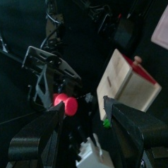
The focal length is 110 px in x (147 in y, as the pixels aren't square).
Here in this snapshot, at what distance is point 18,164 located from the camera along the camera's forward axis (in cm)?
6.7

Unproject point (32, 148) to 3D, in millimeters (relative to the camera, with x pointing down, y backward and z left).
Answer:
(30, -68, 32)

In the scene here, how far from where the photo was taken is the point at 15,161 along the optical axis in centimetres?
6.7

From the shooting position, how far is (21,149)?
6.7 cm

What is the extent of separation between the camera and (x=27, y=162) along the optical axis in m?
0.067

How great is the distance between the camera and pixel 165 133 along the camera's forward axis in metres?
0.073

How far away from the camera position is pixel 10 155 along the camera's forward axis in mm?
67

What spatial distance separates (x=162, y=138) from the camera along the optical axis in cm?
7.2

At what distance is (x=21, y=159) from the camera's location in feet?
0.221

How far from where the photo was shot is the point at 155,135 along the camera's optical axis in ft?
0.236
